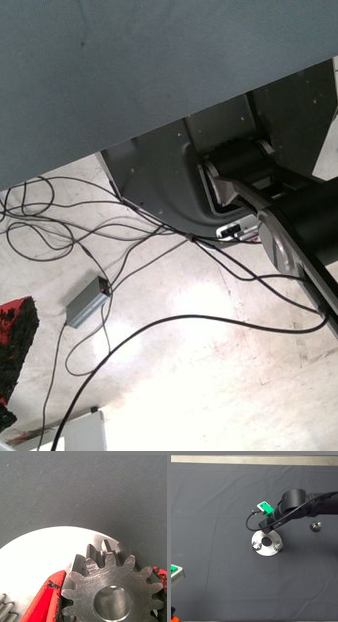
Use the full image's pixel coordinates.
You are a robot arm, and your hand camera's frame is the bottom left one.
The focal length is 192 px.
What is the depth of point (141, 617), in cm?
7.6
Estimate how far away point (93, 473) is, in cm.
12.8
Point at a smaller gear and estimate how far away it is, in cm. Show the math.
Position in the image: (112, 600)
Endpoints: (74, 584), (159, 609)
Apparent size = √((159 − 74)² + (609 − 584)²) = 89 px
Physical size ≈ 3.6 cm
Distance = focal length × physical size ÷ apparent size = 192 × 3.6 ÷ 89 = 7.8 cm
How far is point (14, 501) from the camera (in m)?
0.13
